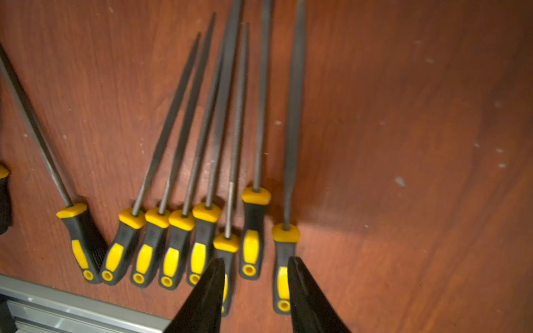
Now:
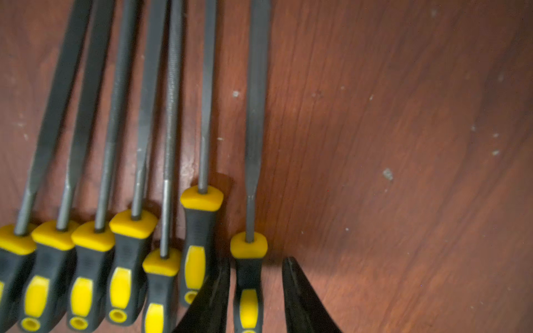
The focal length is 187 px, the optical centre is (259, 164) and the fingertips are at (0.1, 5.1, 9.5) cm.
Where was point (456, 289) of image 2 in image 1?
[478, 290]
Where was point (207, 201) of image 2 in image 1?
[260, 197]
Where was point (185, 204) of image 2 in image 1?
[244, 198]
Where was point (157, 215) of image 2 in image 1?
[221, 207]
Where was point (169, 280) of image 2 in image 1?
[232, 255]
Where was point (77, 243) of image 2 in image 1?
[171, 223]
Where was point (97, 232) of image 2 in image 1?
[183, 217]
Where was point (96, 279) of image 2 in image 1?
[181, 250]
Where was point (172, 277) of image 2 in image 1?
[234, 253]
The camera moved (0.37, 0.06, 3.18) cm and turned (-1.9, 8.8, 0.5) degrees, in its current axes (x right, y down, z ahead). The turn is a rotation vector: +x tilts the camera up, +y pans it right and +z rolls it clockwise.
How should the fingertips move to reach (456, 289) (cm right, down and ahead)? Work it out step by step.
Match in image 1: (478, 290)
Lens distortion: small
Without the rotation = (478, 290) rotated by (1.9, -8.8, -0.5) degrees = (418, 263)
Disparity in x = 418 - 456 = -38 px
Pixels from centre = 418 - 259 = 159 px
Depth = (focal length * move right - pixels from centre * move ahead) / disparity = (187 * 0.37 - 159 * 3.18) / (-38) = (69.19 - 505.62) / (-38) = -436.43 / (-38) = 11.5 cm
Right of the camera: about 12.2 cm
Down from the camera: about 7.2 cm
Offset = (right, down, depth) - fingertips = (12.2, 7.2, 11.5) - (0.1, 5.1, 9.5) = (12.1, 2.1, 2.0) cm
Between the fingers? no
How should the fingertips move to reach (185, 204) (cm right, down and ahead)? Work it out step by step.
Match in image 1: (244, 198)
Lens distortion: small
Without the rotation = (244, 198) rotated by (1.9, -8.8, -0.5) degrees = (215, 193)
Disparity in x = 215 - 185 = 30 px
Pixels from centre = 215 - 259 = -44 px
Depth = (focal length * move right - pixels from centre * move ahead) / disparity = (187 * 0.37 - (-44) * 3.18) / 30 = (69.19 - (-139.92)) / 30 = 209.11 / 30 = 7.0 cm
Right of the camera = (x - centre x) * depth / focal length = (185 - 259) * 7.0 / 187 = -2.8 cm
Down from the camera = (y - centre y) * depth / focal length = (204 - 164) * 7.0 / 187 = 1.5 cm
Offset = (right, down, depth) - fingertips = (-2.8, 1.5, 7.0) - (0.1, 5.1, 9.5) = (-2.9, -3.6, -2.5) cm
Between the fingers? no
